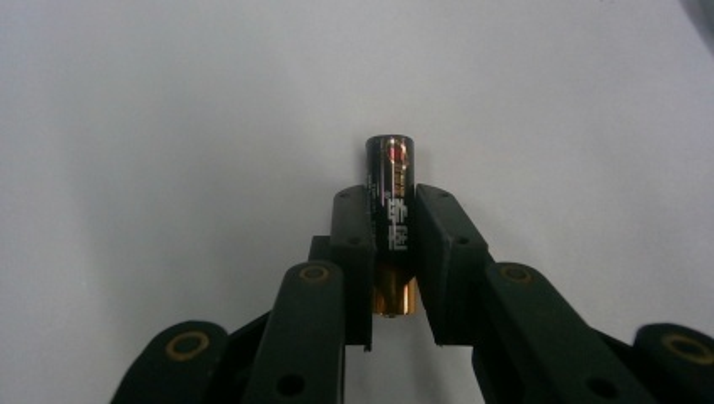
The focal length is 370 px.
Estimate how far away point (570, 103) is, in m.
0.114
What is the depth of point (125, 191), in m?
0.117
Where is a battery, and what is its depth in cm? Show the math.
Position in the image: (389, 147)
Opposite edges: (389, 135), (391, 315)
Size in the image = sqrt((391 - 389)^2 + (315 - 135)^2) = 180 px
Real size ≈ 4.4 cm
Distance = focal length * real size / size in the image = 370 * 4.4 / 180 = 9.0 cm
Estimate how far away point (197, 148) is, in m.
0.118
